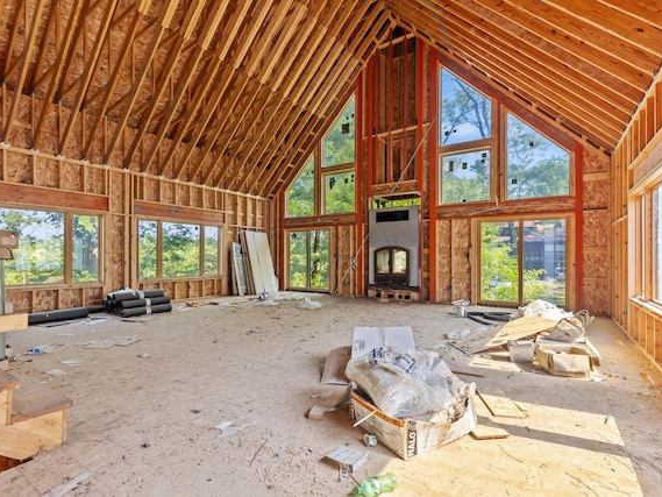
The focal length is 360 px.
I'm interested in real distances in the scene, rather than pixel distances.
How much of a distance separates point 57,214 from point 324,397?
23.8ft

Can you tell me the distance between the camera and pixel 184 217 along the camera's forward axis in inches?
375

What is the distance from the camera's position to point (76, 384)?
331 centimetres

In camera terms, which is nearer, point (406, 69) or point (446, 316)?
point (446, 316)

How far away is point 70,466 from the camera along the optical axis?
1.99m

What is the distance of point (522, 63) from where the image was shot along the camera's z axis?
5467 millimetres

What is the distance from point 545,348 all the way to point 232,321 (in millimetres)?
4927

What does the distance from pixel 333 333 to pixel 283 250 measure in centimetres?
674

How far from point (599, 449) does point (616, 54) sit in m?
3.62

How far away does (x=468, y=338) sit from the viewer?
16.4ft

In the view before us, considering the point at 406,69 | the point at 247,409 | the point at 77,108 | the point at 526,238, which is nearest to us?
the point at 247,409

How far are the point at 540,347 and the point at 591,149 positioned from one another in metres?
5.32

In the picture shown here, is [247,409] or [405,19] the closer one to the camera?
[247,409]

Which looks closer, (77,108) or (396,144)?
(77,108)

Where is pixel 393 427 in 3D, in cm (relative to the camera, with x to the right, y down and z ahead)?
(37, 107, 215)

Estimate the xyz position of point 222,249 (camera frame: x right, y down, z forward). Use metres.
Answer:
(-3.23, 0.04, 10.59)

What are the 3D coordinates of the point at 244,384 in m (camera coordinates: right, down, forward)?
(-0.81, 1.28, 3.36)

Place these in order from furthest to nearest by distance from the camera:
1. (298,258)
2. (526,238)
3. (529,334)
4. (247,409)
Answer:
(298,258), (526,238), (529,334), (247,409)

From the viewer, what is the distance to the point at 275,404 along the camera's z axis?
115 inches

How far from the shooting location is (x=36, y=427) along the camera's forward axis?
6.72 ft

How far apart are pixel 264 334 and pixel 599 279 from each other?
22.2ft

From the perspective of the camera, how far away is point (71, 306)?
7.31 m

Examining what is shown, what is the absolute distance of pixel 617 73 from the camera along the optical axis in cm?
404
